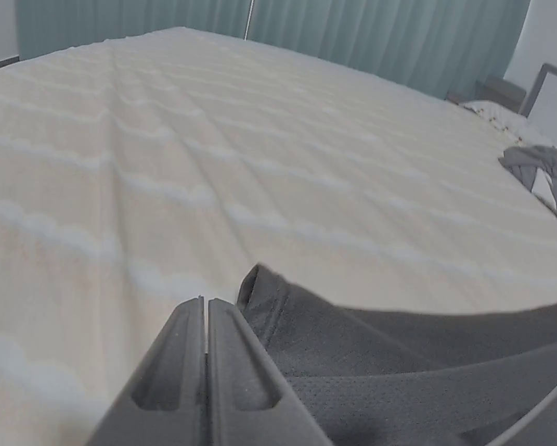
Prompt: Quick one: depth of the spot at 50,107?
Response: The depth is 215 mm.

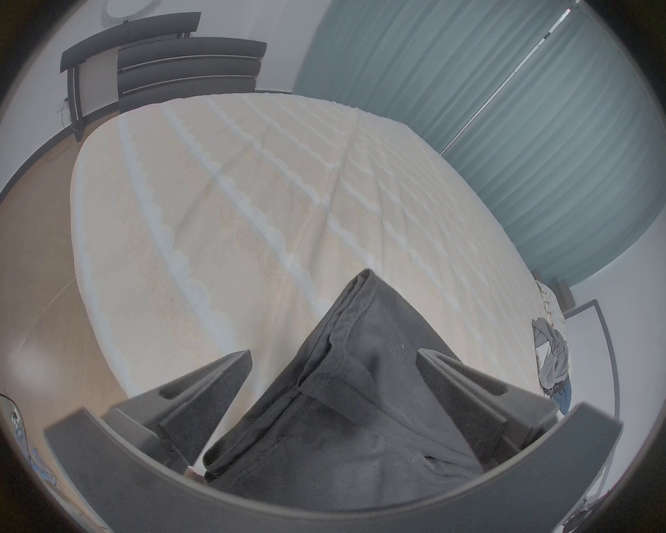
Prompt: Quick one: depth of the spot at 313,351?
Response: The depth is 122 mm.

